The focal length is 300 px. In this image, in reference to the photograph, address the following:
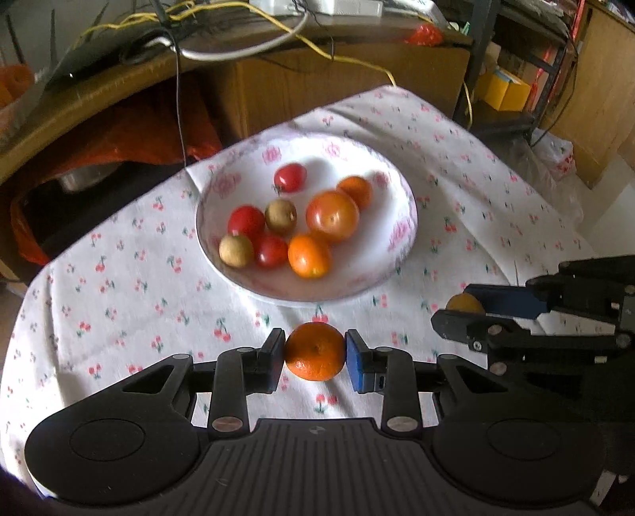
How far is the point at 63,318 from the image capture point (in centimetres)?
20.2

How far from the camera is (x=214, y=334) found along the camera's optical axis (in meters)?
0.21

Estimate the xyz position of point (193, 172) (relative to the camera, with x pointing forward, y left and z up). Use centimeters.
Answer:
(28.9, 13.1, 10.3)

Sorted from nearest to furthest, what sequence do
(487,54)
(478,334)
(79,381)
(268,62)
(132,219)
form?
(478,334), (79,381), (132,219), (268,62), (487,54)

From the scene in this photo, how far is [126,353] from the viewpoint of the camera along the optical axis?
0.639 feet

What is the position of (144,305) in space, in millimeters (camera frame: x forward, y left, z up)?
(217, 143, -31)

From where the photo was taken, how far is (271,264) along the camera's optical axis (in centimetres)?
21.4

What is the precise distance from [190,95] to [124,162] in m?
0.16

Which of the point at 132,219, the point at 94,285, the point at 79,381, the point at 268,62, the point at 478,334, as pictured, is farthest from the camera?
the point at 268,62

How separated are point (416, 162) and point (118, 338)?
1.086 feet

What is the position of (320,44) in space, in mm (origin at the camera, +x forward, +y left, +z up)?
(297, -5, 281)

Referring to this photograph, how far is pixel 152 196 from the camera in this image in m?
0.27

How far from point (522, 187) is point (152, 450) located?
40.3 cm

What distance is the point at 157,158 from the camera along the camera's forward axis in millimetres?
327

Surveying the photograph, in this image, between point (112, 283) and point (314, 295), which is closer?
point (314, 295)

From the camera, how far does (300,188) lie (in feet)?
0.88

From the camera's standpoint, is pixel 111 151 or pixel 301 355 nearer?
pixel 301 355

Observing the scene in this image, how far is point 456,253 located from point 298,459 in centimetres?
23.9

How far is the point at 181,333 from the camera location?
0.680 feet

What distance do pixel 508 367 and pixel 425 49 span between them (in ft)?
1.54

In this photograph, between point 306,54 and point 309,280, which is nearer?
point 309,280

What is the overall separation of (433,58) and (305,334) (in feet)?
1.58

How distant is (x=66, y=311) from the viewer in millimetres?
206
